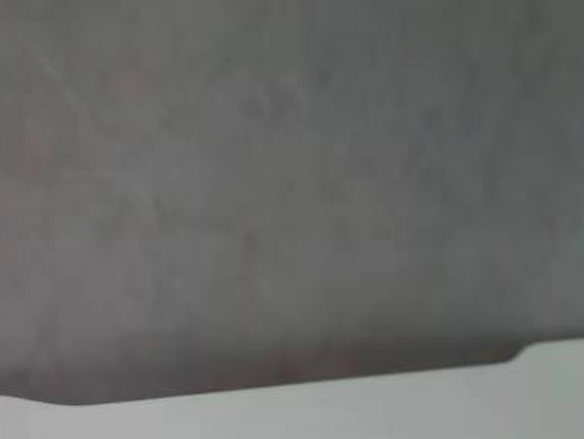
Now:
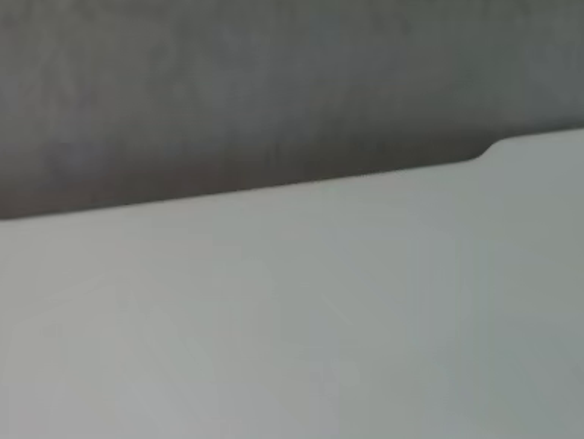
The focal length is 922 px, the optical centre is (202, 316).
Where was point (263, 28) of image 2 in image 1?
[319, 241]
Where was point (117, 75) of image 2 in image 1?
[190, 278]
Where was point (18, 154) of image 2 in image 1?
[97, 344]
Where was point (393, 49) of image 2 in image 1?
[433, 262]
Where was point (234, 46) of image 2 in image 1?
[293, 256]
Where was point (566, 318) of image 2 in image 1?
out of view
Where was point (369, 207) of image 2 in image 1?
[415, 402]
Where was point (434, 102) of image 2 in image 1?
[470, 309]
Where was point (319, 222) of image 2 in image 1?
[370, 414]
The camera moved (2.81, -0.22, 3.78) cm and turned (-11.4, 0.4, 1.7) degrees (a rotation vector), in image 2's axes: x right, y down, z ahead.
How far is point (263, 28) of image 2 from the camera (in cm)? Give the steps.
Same point in image 1: (319, 241)
Lens distortion: small
Without the rotation = (319, 241) rotated by (11.4, -0.4, -1.7) degrees = (312, 47)
Shift in x = 312 - 263 = 49 px
Pixels from centre = 312 - 202 = 110 px
Depth = (focal length * move right - pixels from centre * move ahead) / shift = (922 * 2.81 - 110 * 3.78) / 49 = (2590.82 - 415.8) / 49 = 2175.02 / 49 = 44.4 cm
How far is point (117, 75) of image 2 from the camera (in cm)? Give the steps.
Same point in image 1: (190, 278)
Lens distortion: small
Without the rotation = (190, 278) rotated by (11.4, -0.4, -1.7) degrees = (179, 91)
Shift in x = 179 - 117 = 62 px
Pixels from centre = 179 - 202 = -23 px
Depth = (focal length * move right - pixels from centre * move ahead) / shift = (922 * 2.81 - (-23) * 3.78) / 62 = (2590.82 - (-86.94)) / 62 = 2677.76 / 62 = 43.2 cm
